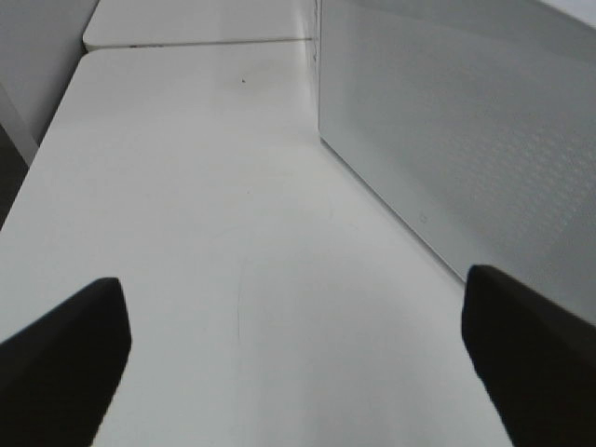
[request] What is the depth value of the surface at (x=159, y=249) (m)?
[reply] 0.464 m.
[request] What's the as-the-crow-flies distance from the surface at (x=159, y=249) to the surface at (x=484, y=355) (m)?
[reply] 0.397 m.
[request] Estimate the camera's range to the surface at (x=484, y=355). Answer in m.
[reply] 0.111 m.
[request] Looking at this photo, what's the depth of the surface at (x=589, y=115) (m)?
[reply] 0.258 m.
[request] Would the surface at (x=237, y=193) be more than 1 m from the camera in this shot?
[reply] No.
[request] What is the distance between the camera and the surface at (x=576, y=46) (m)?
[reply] 0.248 m.
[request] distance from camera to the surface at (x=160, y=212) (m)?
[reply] 0.495 m.
